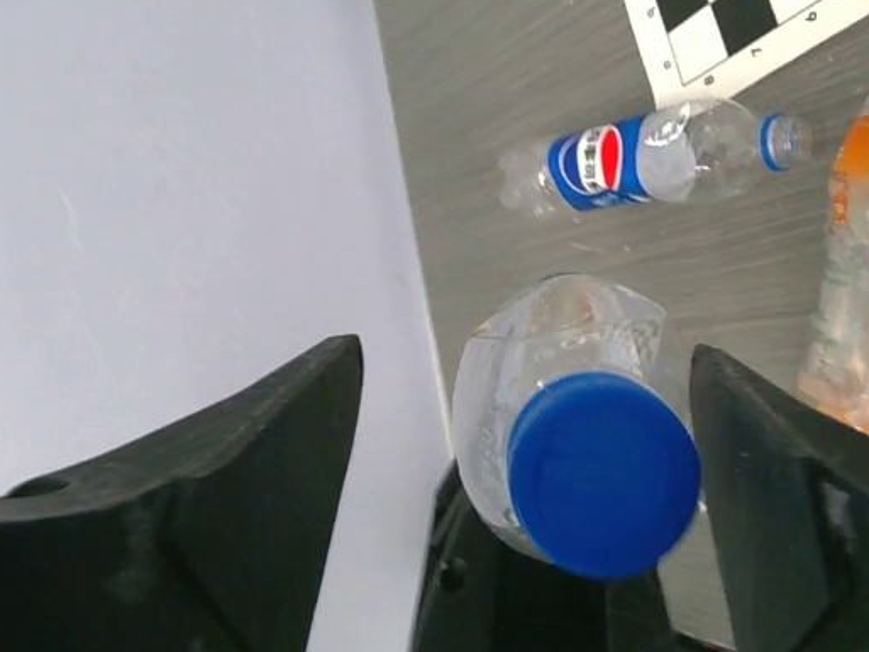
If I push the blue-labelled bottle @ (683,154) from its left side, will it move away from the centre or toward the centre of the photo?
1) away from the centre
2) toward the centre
1) away from the centre

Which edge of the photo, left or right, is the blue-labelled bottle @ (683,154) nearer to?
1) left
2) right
2) right

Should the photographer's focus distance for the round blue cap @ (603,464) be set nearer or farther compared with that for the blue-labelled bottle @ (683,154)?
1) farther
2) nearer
2) nearer

